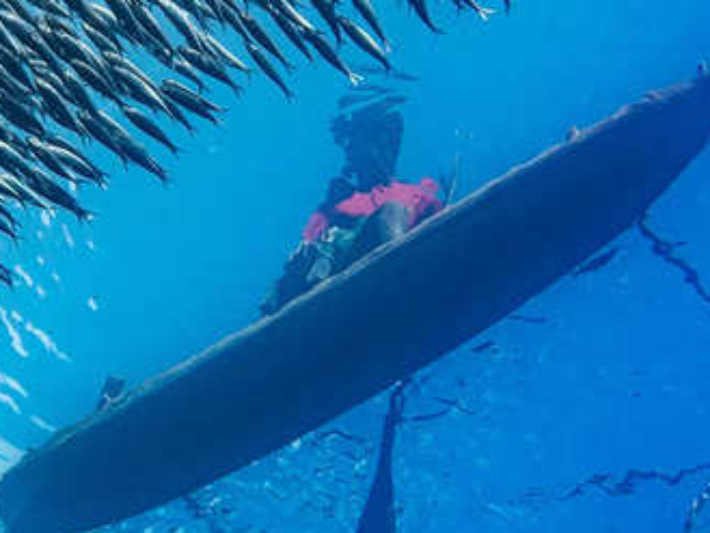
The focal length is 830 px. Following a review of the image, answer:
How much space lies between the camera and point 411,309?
9727mm

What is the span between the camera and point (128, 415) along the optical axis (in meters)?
10.5

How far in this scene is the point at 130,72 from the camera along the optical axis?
14.4 feet

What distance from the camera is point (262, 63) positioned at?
456 cm

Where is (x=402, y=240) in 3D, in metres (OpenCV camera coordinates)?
(0.48, -0.30, 9.26)

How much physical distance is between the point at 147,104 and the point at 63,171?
88 centimetres

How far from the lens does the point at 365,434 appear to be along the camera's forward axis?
1506cm

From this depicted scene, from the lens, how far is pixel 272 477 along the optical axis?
1547 cm

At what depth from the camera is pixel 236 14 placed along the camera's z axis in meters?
4.51

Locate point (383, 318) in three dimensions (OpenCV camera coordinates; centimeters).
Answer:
(28, 58, 968)

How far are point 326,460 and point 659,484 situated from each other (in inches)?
364

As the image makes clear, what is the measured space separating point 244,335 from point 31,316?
707cm

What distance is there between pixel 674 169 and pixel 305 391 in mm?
4935

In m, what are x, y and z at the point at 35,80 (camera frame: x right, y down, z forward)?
(-1.85, -1.07, 4.57)

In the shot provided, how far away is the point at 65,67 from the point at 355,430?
11032mm

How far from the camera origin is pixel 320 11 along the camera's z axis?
4430 mm

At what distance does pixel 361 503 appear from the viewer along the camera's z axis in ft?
53.5
